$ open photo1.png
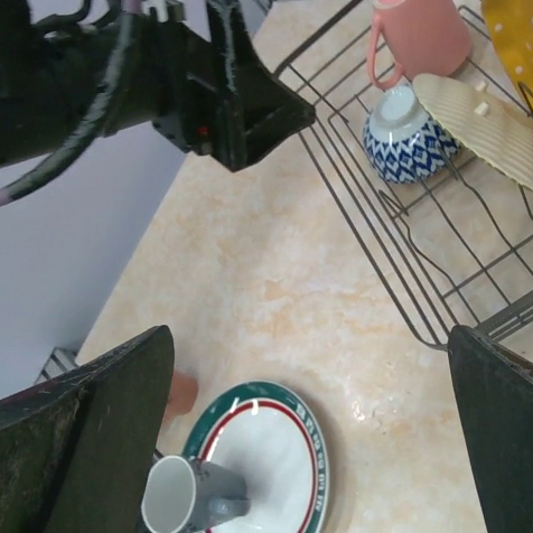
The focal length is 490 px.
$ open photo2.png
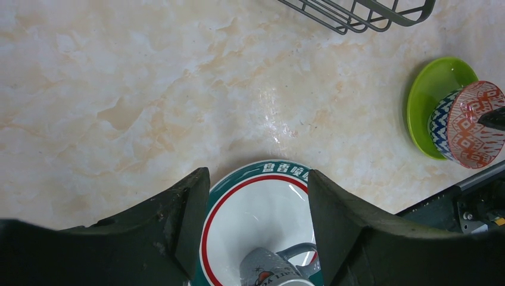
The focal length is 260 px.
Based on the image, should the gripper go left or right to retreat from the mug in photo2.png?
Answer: left
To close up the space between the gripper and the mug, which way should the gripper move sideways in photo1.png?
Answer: right
